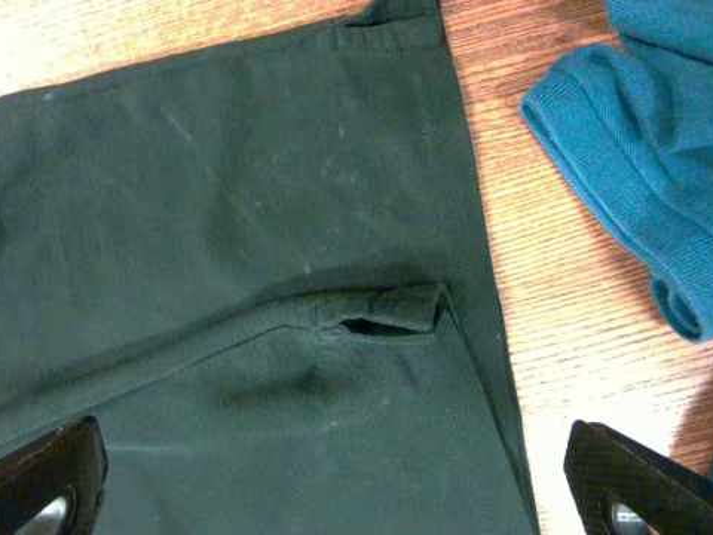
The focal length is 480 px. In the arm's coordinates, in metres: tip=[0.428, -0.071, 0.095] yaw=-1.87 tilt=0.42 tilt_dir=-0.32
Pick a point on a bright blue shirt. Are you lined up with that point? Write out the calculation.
Bright blue shirt: pixel (678, 149)
Where the gripper would land: (345, 347)
Offset right in the picture ≈ 0.124 m
Offset up in the picture ≈ 0.078 m
Picture right, in the arm's axes = (cos(yaw), sin(yaw)) = (cos(-1.87), sin(-1.87)) = (-0.295, -0.956)
Picture up, in the arm's axes = (-sin(yaw), cos(yaw)) = (0.956, -0.295)
Move = offset right * picture right + offset up * picture up = 0.124 * (-0.295, -0.956) + 0.078 * (0.956, -0.295) = (0.038, -0.142) m
Goal = tip + move = (0.428, -0.071) + (0.038, -0.142) = (0.466, -0.213) m
Length of the move = sqrt(0.038^2 + (-0.142)^2) = 0.147 m
Lined up (within 0.02 m)? 0.147 >= 0.02, so no
